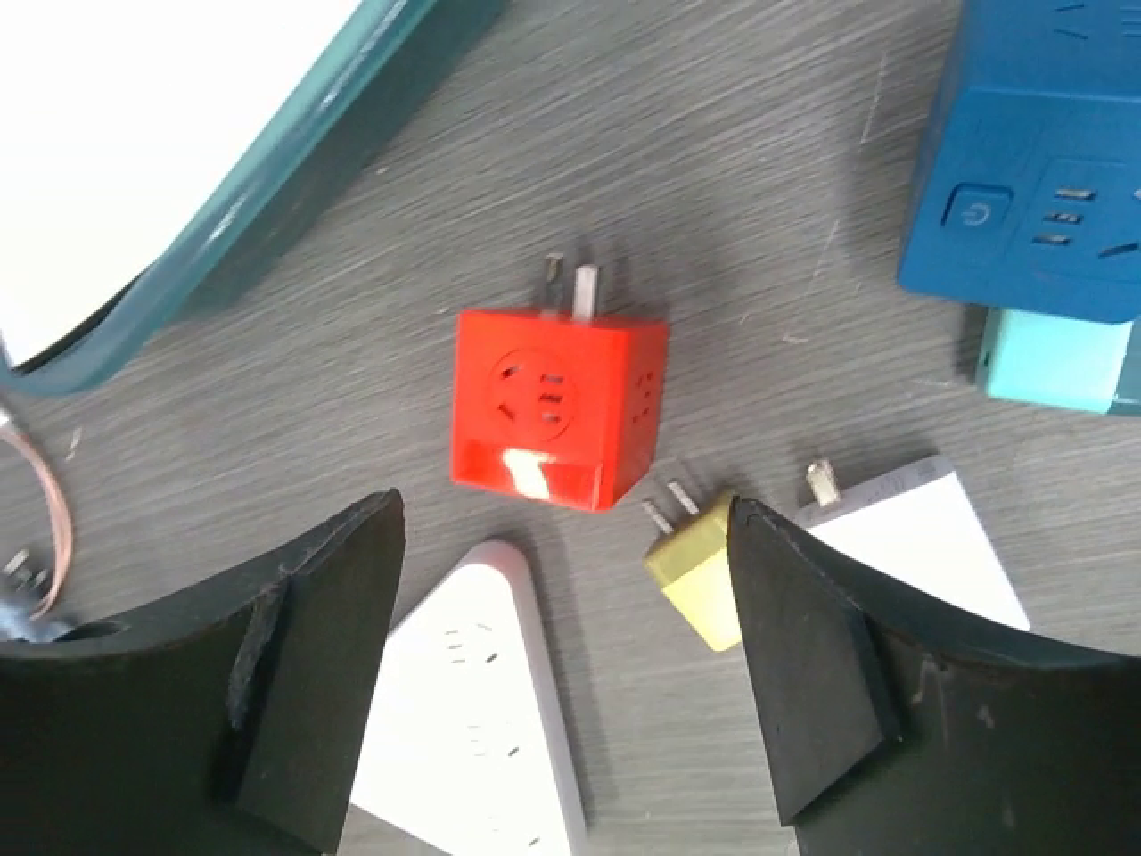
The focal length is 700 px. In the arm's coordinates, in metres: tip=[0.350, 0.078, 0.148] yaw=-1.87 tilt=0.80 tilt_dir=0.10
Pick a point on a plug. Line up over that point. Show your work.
Plug: at (687, 560)
Where the gripper would land: (692, 428)
Gap right in the picture ≈ 0.004 m
Gap up in the picture ≈ -0.045 m
Picture right, in the arm's axes = (cos(yaw), sin(yaw)) = (cos(-1.87), sin(-1.87)) = (-0.295, -0.956)
Picture up, in the arm's axes = (-sin(yaw), cos(yaw)) = (0.956, -0.295)
Move = gap right × picture right + gap up × picture up = 0.004 × (-0.295, -0.956) + (-0.045) × (0.956, -0.295) = (-0.044, 0.009) m
Target = tip + move = (0.350, 0.078) + (-0.044, 0.009) = (0.306, 0.087) m
Length of the move = √((-0.044)² + 0.009²) = 0.045 m
Lined up to begin with (within 0.02 m)? 0.045 ≥ 0.02, so no
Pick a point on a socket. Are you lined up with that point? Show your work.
Socket: at (466, 767)
Where the gripper would land: (692, 428)
Gap right in the picture ≈ -0.083 m
Gap up in the picture ≈ -0.145 m
Picture right, in the arm's axes = (cos(yaw), sin(yaw)) = (cos(-1.87), sin(-1.87)) = (-0.295, -0.956)
Picture up, in the arm's axes = (-sin(yaw), cos(yaw)) = (0.956, -0.295)
Move = gap right × picture right + gap up × picture up = -0.083 × (-0.295, -0.956) + (-0.145) × (0.956, -0.295) = (-0.114, 0.122) m
Target = tip + move = (0.350, 0.078) + (-0.114, 0.122) = (0.236, 0.200) m
Length of the move = √((-0.114)² + 0.122²) = 0.167 m
Lined up (within 0.02 m)? 0.167 ≥ 0.02, so no
